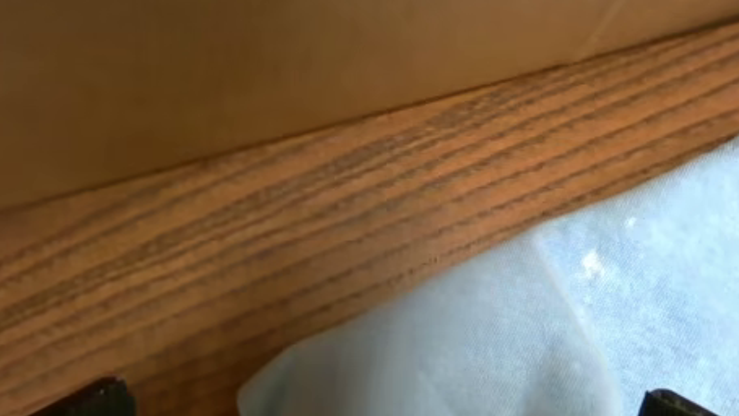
Q: what depth is the surface at [20, 358] at
[cm] Just the number.
A: 15.3
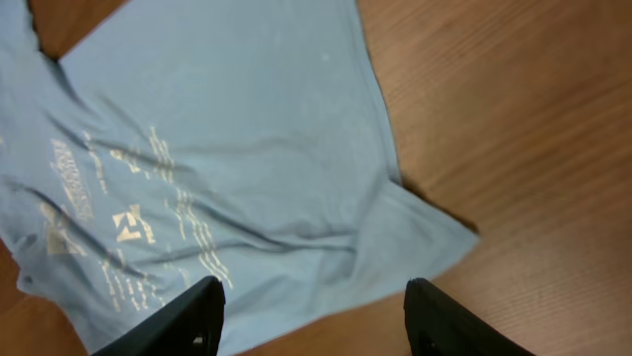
Q: what depth is the surface at [162, 112] at
[cm] Just the number.
A: 36.5
